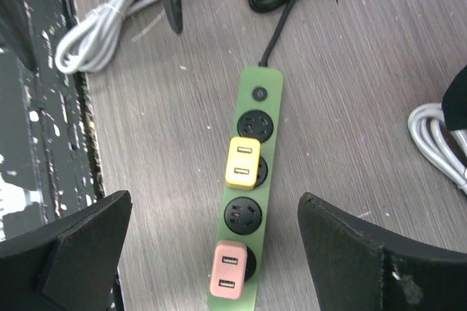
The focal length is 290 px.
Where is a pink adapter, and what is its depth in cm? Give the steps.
Location: (226, 269)
Endpoints: (225, 297), (232, 242)
Size in pixels = sqrt((232 - 225)**2 + (297 - 242)**2) = 55 px
Real size ~ 4.2 cm
Depth = focal length * real size / size in pixels = 290 * 4.2 / 55 = 22.1 cm
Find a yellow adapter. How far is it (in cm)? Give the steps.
Location: (243, 163)
Endpoints: (239, 188), (246, 137)
Size in pixels = sqrt((246 - 239)**2 + (188 - 137)**2) = 51 px
Real size ~ 4.2 cm
Depth = focal length * real size / size in pixels = 290 * 4.2 / 51 = 23.9 cm
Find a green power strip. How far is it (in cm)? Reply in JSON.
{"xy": [260, 113], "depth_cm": 29.2}
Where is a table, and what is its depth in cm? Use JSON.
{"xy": [352, 80], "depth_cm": 32.7}
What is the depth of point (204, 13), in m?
0.348
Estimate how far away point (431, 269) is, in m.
0.055
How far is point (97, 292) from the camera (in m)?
0.110
